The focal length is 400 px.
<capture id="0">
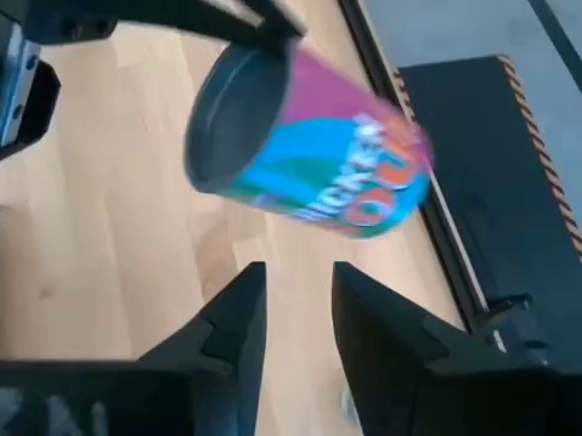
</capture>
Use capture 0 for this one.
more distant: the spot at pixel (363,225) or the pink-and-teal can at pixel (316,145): The spot at pixel (363,225)
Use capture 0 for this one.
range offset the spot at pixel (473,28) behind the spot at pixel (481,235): 26 cm
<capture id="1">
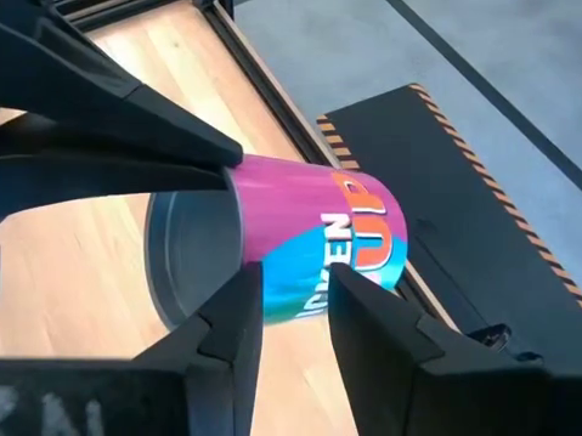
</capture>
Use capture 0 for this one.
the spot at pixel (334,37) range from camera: 58 cm
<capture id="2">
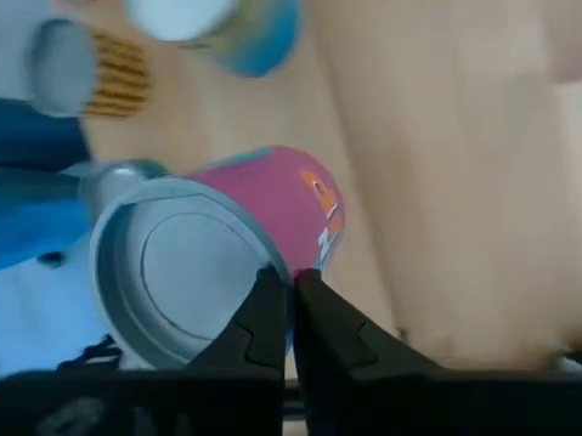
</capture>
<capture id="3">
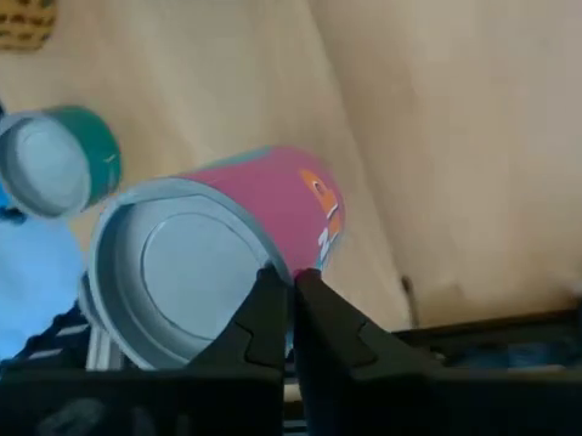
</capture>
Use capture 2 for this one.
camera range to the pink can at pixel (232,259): 11 cm
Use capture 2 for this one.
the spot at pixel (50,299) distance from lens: 143 cm
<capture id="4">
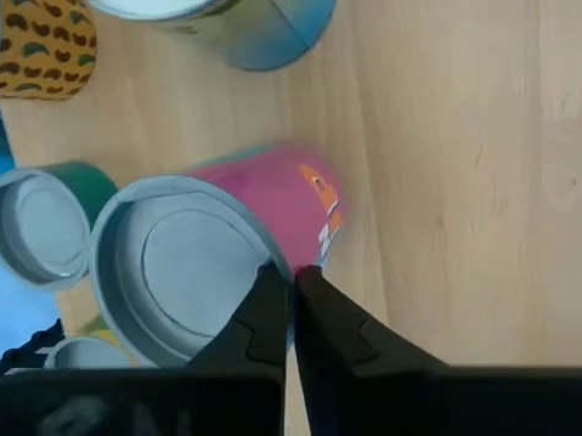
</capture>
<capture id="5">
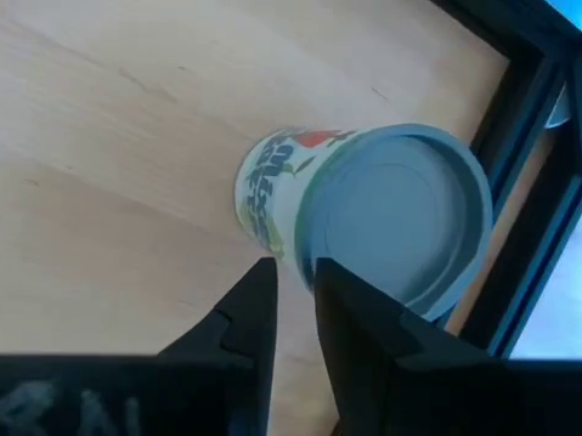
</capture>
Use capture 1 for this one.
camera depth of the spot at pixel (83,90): 9 cm
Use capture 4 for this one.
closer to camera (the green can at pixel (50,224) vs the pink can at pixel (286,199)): The pink can
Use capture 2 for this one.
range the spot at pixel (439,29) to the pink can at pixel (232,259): 24 cm
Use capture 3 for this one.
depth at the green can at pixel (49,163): 21 cm
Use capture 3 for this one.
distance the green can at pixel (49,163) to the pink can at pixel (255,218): 18 cm
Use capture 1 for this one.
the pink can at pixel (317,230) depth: 12 cm
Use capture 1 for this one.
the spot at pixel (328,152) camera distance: 55 cm
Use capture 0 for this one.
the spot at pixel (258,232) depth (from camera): 49 cm
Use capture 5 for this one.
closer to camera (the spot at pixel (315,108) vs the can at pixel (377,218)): The can at pixel (377,218)
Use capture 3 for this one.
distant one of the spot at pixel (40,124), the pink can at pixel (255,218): The spot at pixel (40,124)
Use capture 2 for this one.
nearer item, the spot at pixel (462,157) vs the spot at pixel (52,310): The spot at pixel (462,157)
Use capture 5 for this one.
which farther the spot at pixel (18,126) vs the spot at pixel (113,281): The spot at pixel (113,281)
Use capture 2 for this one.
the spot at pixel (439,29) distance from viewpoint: 27 cm
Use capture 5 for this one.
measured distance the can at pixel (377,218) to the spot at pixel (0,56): 15 cm
